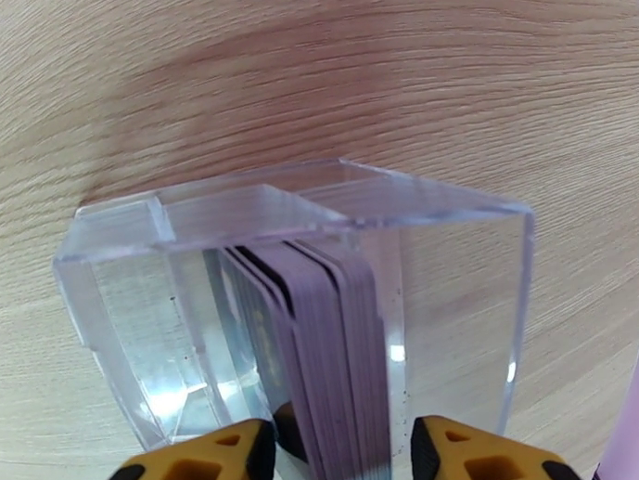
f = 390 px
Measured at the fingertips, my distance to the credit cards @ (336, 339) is 0.042 m.
